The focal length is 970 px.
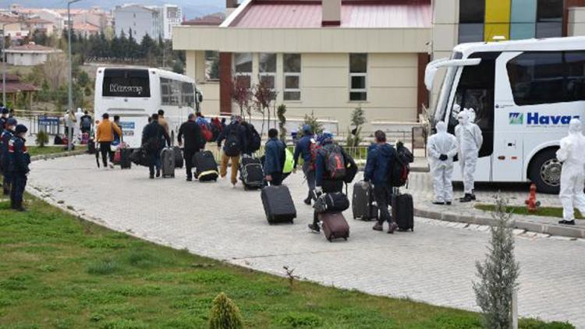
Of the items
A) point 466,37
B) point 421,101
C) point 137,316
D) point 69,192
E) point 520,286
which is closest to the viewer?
point 137,316

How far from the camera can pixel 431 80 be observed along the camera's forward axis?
73.8 feet

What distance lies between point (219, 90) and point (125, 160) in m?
21.7

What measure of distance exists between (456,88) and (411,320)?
12768 millimetres

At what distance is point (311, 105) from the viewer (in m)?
49.7

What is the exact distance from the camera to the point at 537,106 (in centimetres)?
2181

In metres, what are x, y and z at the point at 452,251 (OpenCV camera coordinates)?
(2.46, 1.34, 14.90)

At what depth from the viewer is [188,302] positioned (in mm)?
10734

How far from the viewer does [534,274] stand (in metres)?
13.1

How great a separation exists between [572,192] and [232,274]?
6.73 metres

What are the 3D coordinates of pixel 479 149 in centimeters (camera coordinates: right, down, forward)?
(410, -33, 2128)

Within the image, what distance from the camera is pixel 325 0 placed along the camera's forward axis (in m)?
51.3

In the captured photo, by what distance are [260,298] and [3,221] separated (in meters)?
7.69

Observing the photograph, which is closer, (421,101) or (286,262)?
(286,262)

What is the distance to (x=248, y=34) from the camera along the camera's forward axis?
49.7 metres

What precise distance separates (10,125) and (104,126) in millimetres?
9741

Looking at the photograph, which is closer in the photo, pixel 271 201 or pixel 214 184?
pixel 271 201

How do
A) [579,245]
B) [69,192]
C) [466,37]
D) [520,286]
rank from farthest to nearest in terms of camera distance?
[466,37]
[69,192]
[579,245]
[520,286]

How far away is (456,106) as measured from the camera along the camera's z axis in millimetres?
22062

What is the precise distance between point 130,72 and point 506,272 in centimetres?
3064

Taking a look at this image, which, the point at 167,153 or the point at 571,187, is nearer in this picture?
the point at 571,187

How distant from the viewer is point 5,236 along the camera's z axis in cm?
1552

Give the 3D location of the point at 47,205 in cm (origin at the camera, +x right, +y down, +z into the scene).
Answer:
(-504, 84, 1992)
